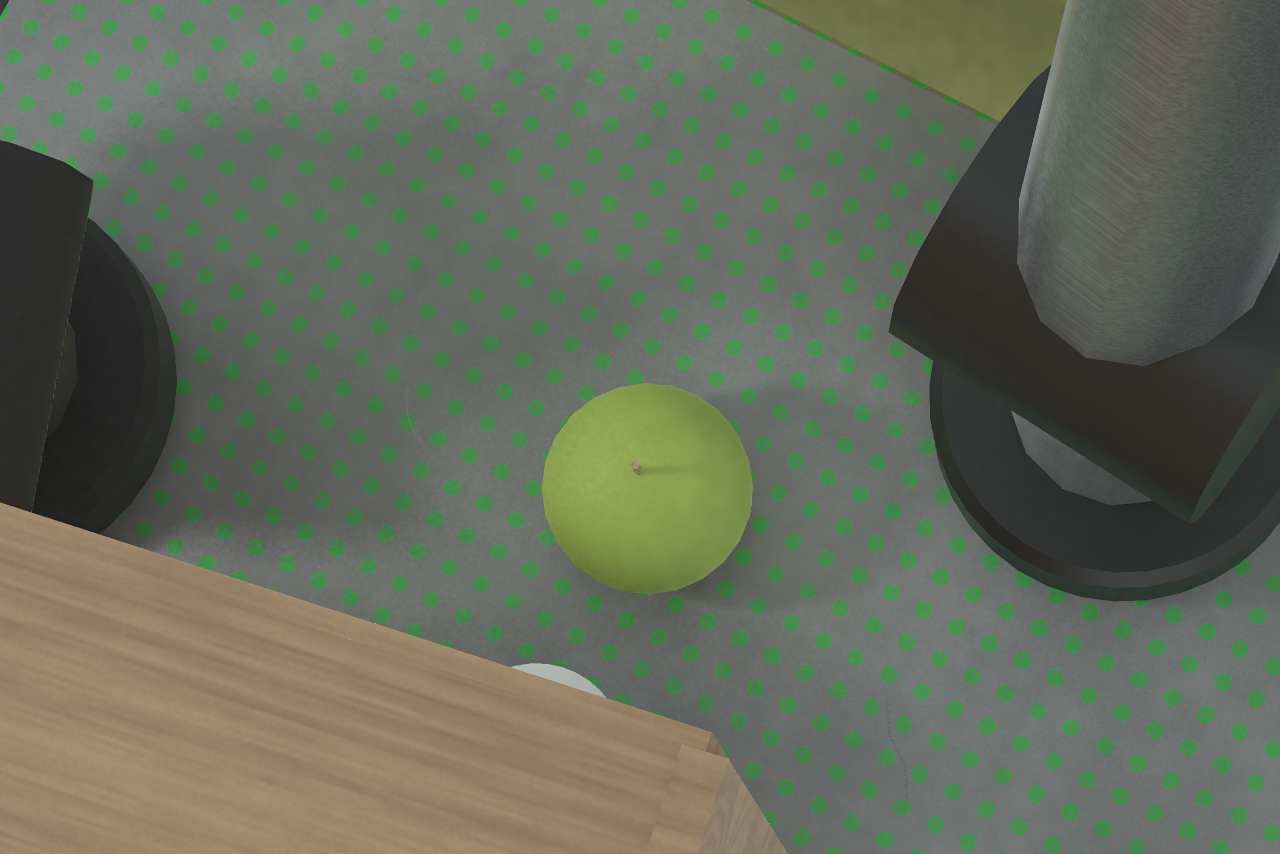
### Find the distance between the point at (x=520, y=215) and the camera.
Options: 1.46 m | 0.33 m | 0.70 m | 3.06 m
1.46 m

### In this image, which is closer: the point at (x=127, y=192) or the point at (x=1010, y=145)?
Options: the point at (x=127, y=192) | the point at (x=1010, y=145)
the point at (x=1010, y=145)

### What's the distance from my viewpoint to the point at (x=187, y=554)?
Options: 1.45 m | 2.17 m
1.45 m

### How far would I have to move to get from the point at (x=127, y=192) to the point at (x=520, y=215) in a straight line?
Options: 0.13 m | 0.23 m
0.13 m

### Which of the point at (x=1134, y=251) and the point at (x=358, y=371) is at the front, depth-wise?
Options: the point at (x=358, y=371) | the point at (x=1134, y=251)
the point at (x=1134, y=251)

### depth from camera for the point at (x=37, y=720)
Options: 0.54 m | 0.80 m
0.80 m

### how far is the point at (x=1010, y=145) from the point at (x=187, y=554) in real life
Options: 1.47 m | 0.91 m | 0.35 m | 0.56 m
0.35 m

